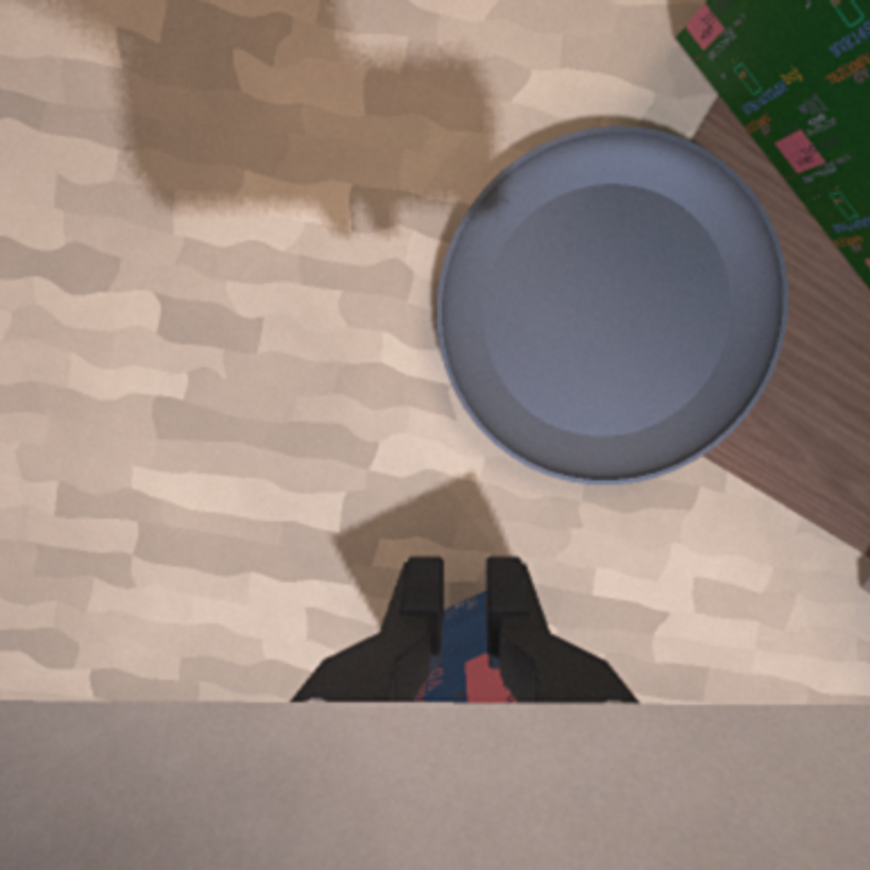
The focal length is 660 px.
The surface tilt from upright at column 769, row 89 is 0 degrees.
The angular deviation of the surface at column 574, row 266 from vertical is 90 degrees.
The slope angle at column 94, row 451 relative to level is 0 degrees.
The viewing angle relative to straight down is 11 degrees.
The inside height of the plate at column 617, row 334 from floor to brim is 0.4 inches.
